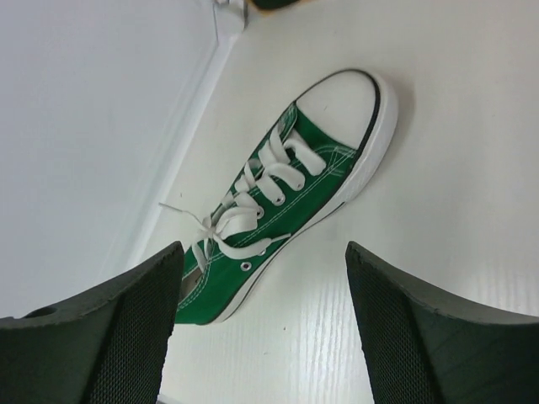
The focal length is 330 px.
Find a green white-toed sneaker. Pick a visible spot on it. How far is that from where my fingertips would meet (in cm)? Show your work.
Where the fingertips would meet: at (263, 248), depth: about 14.9 cm
Green white-toed sneaker: at (322, 151), depth: about 22.7 cm
Ahead = object depth - fingertip depth = 22.7 - 14.9 = 7.8 cm
Right of the fingertips: about 4.0 cm
Down from the fingertips: about -5.6 cm
Total distance = sqrt(ahead^2 + right^2 + down^2) = sqrt(7.8^2 + 4.0^2 + (-5.6)^2) = 10.4 cm
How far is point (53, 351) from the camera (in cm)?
5.9
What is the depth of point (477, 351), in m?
0.056
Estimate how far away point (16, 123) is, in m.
0.224
